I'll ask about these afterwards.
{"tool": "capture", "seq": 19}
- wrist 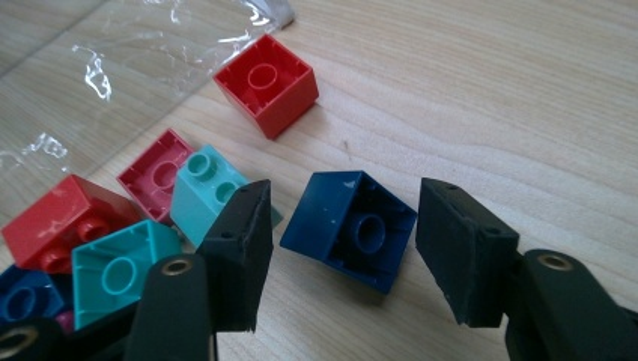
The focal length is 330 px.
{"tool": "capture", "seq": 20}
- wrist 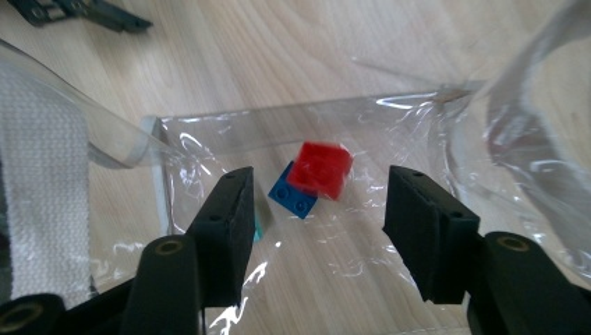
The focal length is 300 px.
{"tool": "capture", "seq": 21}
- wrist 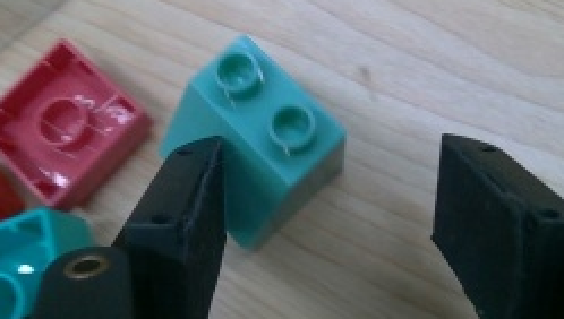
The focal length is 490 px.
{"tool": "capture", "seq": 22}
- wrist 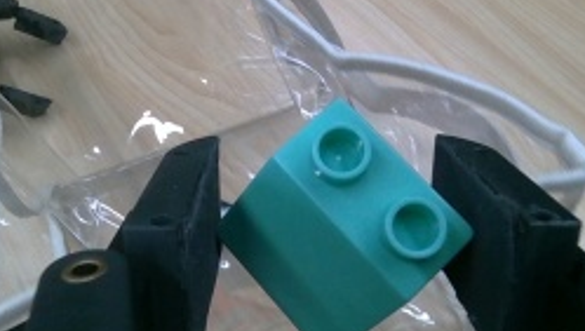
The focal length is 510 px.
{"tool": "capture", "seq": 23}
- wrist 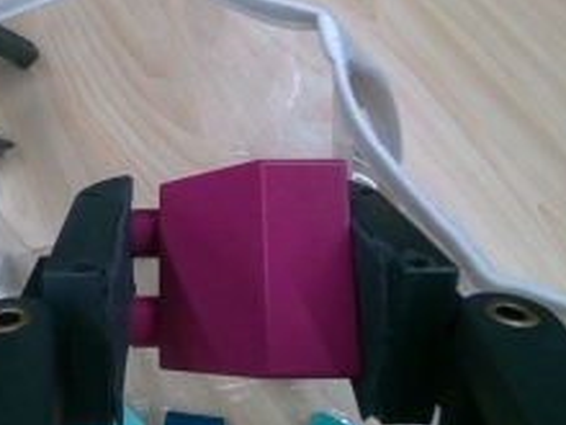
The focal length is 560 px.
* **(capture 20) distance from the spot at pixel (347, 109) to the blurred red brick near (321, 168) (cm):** 6.4
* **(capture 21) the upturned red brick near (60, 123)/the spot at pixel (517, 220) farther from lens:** upturned red brick near (60, 123)
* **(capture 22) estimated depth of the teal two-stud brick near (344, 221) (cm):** 7.9
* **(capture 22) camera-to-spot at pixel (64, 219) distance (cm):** 37.1
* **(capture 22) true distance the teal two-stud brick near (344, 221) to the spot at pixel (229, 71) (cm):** 36.0
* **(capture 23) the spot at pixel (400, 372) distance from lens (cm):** 8.1
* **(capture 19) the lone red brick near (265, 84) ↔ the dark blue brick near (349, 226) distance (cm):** 7.7
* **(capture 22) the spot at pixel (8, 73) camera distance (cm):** 43.3
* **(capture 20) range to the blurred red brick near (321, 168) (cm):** 20.9
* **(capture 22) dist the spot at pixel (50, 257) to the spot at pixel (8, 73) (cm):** 17.8
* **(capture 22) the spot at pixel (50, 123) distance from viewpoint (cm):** 41.0
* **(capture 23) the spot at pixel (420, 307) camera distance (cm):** 7.8
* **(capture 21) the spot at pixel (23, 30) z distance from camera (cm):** 14.3
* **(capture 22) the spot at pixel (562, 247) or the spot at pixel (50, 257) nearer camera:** spot at pixel (562, 247)
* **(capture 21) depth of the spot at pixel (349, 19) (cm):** 13.4
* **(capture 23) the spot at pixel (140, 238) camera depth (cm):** 10.2
